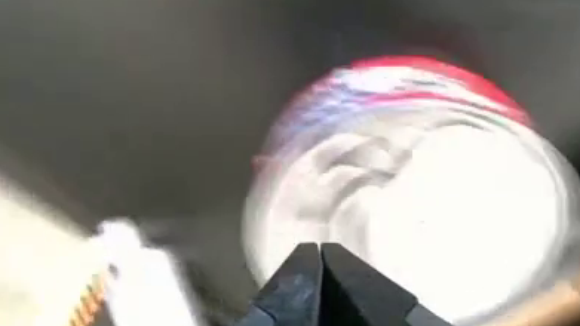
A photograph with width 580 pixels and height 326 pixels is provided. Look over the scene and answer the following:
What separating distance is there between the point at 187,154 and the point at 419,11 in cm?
8.7

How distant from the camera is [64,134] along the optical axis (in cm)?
16.9

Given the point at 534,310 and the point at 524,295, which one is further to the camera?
the point at 534,310

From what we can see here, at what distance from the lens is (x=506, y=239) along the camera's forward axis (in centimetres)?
12.4

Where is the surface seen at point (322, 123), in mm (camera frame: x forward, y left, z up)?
(122, -8, 10)

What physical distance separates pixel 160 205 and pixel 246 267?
0.138 ft

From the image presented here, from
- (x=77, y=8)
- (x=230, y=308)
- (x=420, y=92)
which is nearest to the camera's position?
(x=420, y=92)

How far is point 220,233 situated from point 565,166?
0.120 m

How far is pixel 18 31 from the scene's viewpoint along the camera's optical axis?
151 millimetres

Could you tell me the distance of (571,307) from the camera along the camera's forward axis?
0.551ft

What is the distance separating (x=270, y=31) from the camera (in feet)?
0.466

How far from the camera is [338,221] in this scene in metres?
0.125

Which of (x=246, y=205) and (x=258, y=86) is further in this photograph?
(x=246, y=205)

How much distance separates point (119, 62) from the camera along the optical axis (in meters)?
0.153

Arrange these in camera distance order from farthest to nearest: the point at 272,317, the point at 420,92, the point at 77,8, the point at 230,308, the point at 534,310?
1. the point at 230,308
2. the point at 534,310
3. the point at 77,8
4. the point at 420,92
5. the point at 272,317

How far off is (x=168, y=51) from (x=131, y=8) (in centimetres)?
1.6

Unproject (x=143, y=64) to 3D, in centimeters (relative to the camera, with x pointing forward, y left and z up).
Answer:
(15.2, 4.6, 3.1)

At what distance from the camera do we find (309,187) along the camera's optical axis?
123 millimetres

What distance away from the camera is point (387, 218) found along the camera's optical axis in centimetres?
12.3

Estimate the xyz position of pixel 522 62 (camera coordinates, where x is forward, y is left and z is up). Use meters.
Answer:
(0.139, -0.066, 0.028)

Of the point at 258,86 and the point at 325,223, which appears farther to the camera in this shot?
the point at 258,86

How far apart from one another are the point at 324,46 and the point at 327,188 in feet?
0.148

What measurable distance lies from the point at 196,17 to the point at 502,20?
8.6cm
